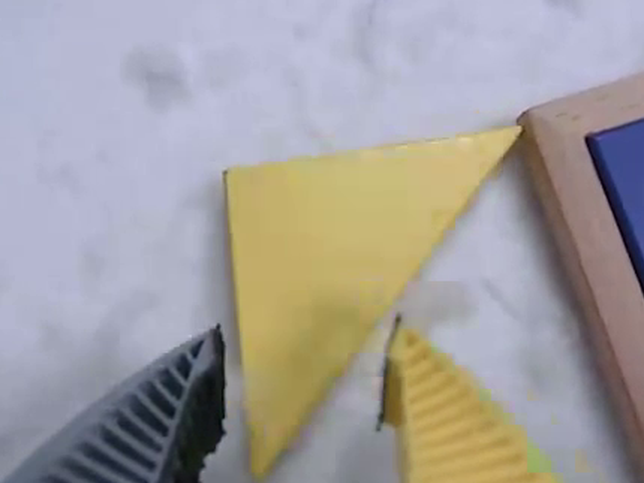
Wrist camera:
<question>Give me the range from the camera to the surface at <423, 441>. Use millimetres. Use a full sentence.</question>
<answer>The camera is separated from the surface at <423, 441> by 101 millimetres.</answer>
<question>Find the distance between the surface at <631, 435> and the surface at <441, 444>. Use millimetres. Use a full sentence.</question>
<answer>Going straight from the surface at <631, 435> to the surface at <441, 444> covers 73 millimetres.</answer>
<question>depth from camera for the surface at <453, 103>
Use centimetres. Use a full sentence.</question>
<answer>From where the picture was taken, the surface at <453, 103> is about 16.7 centimetres away.</answer>
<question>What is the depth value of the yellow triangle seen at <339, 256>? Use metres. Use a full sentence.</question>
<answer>In camera coordinates, the yellow triangle seen at <339, 256> has a depth of 0.155 metres.</answer>
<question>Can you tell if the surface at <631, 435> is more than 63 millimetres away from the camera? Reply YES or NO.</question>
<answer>YES</answer>
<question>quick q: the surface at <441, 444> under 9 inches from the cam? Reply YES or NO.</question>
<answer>YES</answer>
